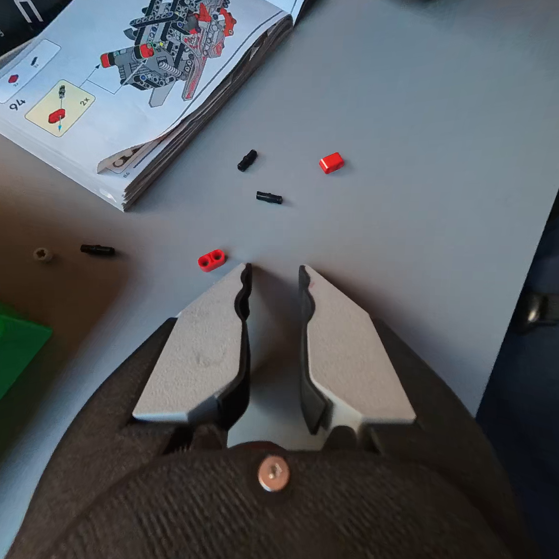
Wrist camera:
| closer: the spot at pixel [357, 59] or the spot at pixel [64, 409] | The spot at pixel [64, 409] |
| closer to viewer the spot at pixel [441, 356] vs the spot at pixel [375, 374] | The spot at pixel [375, 374] |
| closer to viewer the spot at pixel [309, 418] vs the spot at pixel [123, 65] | The spot at pixel [309, 418] |
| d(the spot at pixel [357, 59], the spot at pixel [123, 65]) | 17 centimetres |
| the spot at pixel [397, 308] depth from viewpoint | 16 centimetres |
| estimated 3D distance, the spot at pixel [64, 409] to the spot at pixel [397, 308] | 19 centimetres |
